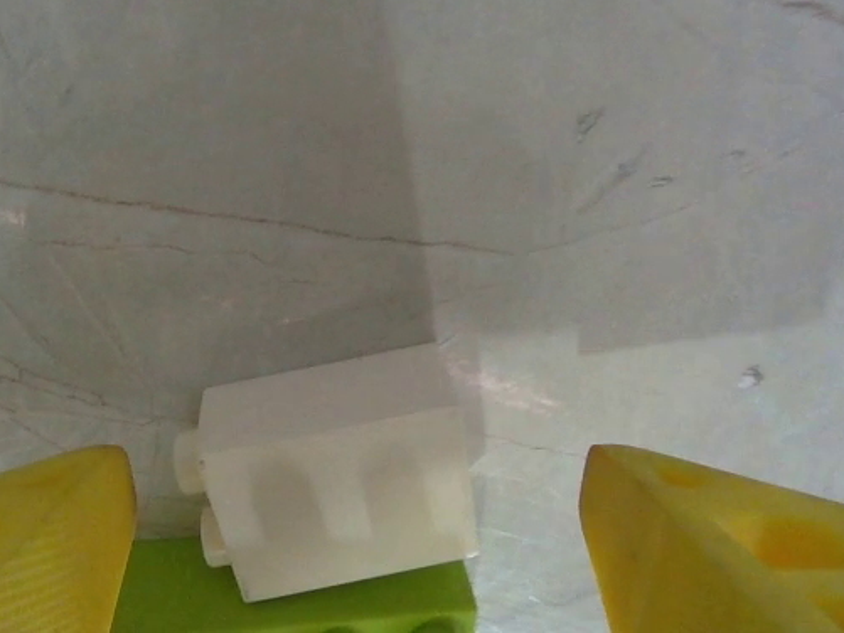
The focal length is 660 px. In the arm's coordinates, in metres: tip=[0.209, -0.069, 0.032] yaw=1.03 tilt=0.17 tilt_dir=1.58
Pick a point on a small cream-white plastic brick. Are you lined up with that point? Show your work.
Small cream-white plastic brick: at (336, 490)
Spot straight below the gripper: (354, 471)
Error right in the image ≈ -0.002 m
Error up in the image ≈ -0.004 m
Image right, in the arm's axes = (cos(yaw), sin(yaw)) = (cos(1.03), sin(1.03)) = (0.515, 0.857)
Image up, in the arm's axes = (-sin(yaw), cos(yaw)) = (-0.857, 0.515)
Move = error right · image right + error up · image up = -0.002 · (0.515, 0.857) + (-0.004) · (-0.857, 0.515) = (0.002, -0.004) m
New position = tip + move = (0.209, -0.069) + (0.002, -0.004) = (0.211, -0.073) m
Distance to move = √(0.002² + (-0.004)²) = 0.004 m
Lined up (within 0.02 m)? 0.004 < 0.02, so yes
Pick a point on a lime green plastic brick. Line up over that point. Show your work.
Lime green plastic brick: at (312, 598)
Spot straight below the gripper: (354, 471)
Error right in the image ≈ -0.007 m
Error up in the image ≈ -0.027 m
Image right, in the arm's axes = (cos(yaw), sin(yaw)) = (cos(1.03), sin(1.03)) = (0.515, 0.857)
Image up, in the arm's axes = (-sin(yaw), cos(yaw)) = (-0.857, 0.515)
Move = error right · image right + error up · image up = -0.007 · (0.515, 0.857) + (-0.027) · (-0.857, 0.515) = (0.020, -0.020) m
New position = tip + move = (0.209, -0.069) + (0.020, -0.020) = (0.229, -0.089) m
Distance to move = √(0.020² + (-0.020)²) = 0.028 m
Lined up before the move (within 0.02 m)? 0.028 ≥ 0.02, so no
